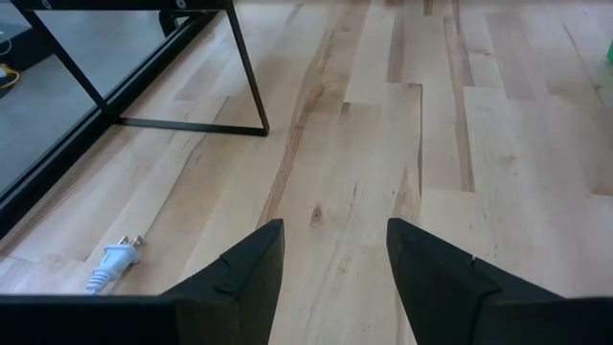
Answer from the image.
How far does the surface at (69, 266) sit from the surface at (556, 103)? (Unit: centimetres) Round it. 48 centimetres
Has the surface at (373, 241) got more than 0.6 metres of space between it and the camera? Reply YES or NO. NO
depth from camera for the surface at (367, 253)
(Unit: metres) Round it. 0.23 metres
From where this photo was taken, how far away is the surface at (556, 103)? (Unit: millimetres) 319 millimetres
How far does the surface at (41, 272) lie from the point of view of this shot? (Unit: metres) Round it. 0.25 metres
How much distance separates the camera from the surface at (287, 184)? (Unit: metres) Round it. 0.29 metres
